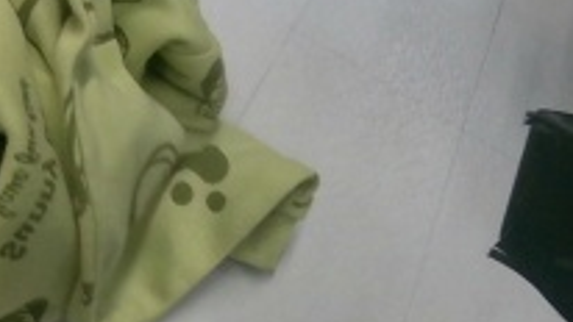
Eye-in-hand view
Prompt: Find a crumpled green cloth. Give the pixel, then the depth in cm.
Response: (x=23, y=112), 13cm

